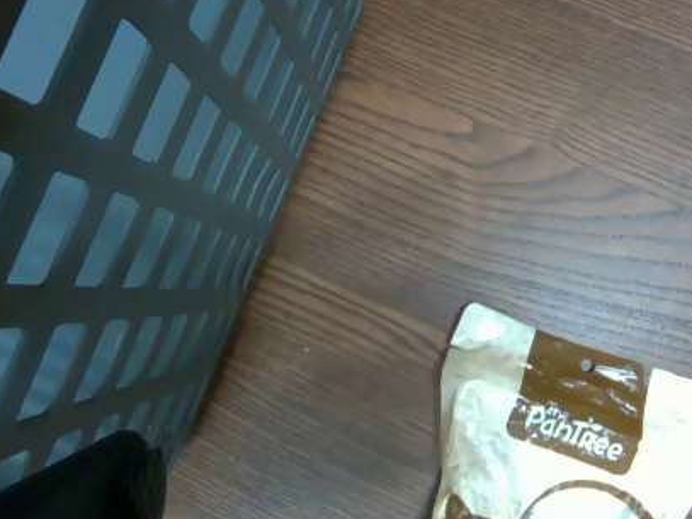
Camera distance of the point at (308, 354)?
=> approximately 33.2 cm
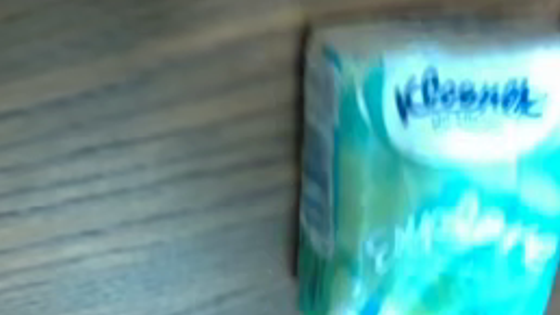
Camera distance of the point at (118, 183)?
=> approximately 16.3 cm
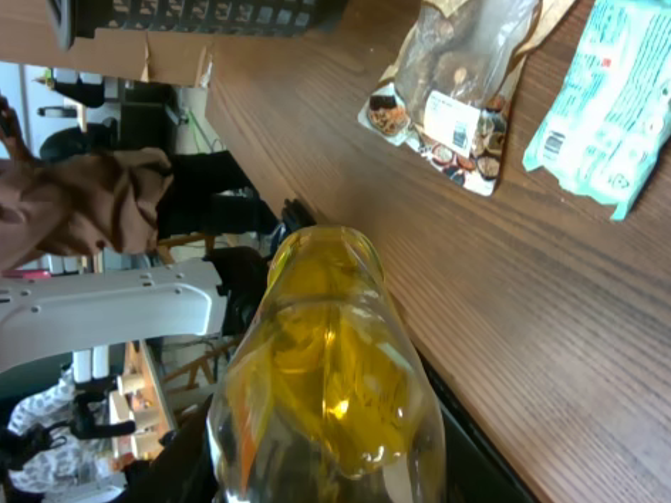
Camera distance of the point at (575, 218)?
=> approximately 32.0 cm
